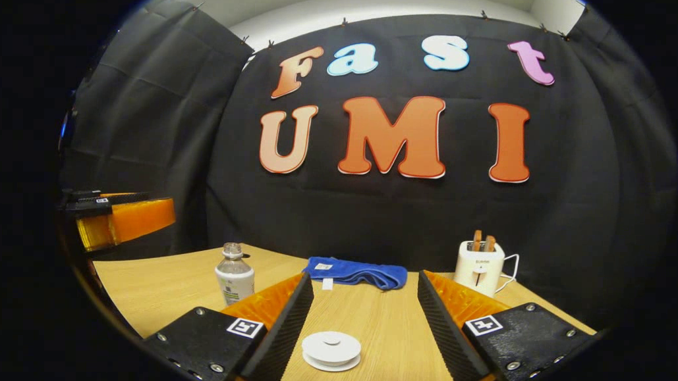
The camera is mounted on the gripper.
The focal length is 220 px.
In this photo, does the spot at <223, 201> lie less than 51 centimetres from the point the shot was taken from? Answer: No
The white toaster at <480, 266> or the folded blue cloth at <356, 271>: which one is farther away from the camera? Answer: The folded blue cloth
Give me the depth of the spot at <377, 341>. Round it. Answer: 29 centimetres
